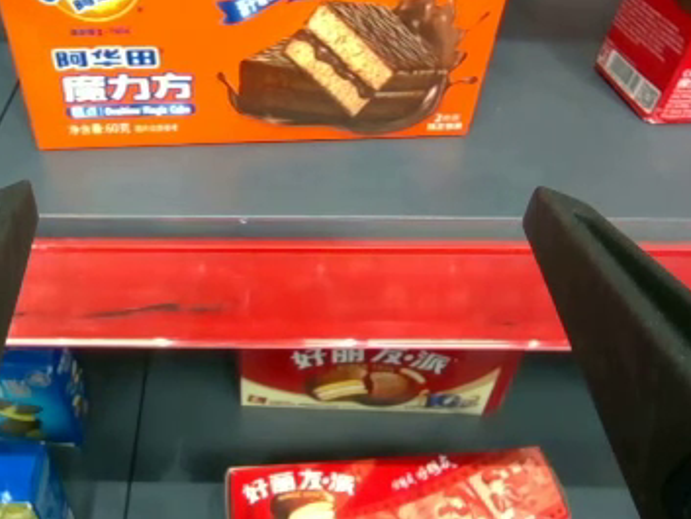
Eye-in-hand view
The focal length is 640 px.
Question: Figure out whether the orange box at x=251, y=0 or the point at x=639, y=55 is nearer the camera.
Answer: the orange box at x=251, y=0

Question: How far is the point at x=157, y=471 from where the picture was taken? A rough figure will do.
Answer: 586mm

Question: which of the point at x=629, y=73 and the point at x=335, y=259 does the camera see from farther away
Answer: the point at x=629, y=73

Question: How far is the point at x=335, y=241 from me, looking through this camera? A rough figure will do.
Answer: 233mm

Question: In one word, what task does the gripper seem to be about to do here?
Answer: Picking

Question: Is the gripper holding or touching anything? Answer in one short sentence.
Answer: The gripper is open and does not appear to be holding anything.

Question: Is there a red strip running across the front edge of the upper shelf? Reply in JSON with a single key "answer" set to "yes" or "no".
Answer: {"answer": "yes"}

